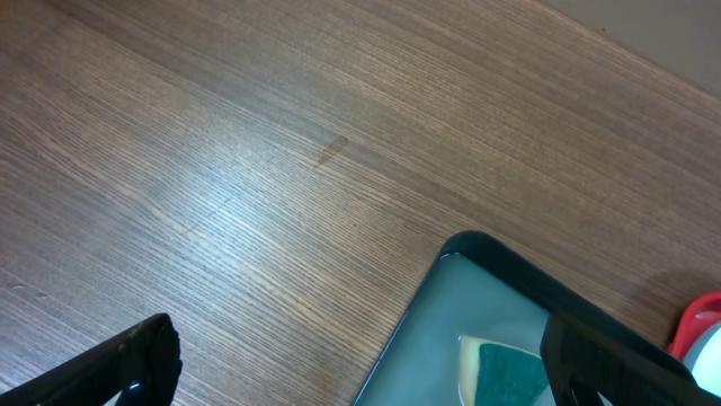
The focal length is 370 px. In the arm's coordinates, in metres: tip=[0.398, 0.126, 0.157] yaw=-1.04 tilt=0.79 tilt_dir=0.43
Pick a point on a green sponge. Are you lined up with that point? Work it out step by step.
Green sponge: at (504, 379)
Spot straight below the gripper: (335, 329)
Error right in the image ≈ 0.104 m
Error up in the image ≈ -0.028 m
Image right, in the arm's axes = (cos(yaw), sin(yaw)) = (cos(-1.04), sin(-1.04)) = (0.506, -0.862)
Image up, in the arm's axes = (-sin(yaw), cos(yaw)) = (0.862, 0.506)
Move = error right × image right + error up × image up = 0.104 × (0.506, -0.862) + (-0.028) × (0.862, 0.506) = (0.028, -0.104) m
New position = tip + move = (0.398, 0.126) + (0.028, -0.104) = (0.426, 0.022) m
Length of the move = √(0.028² + (-0.104)²) = 0.108 m
Lined up (within 0.02 m)? 0.108 ≥ 0.02, so no
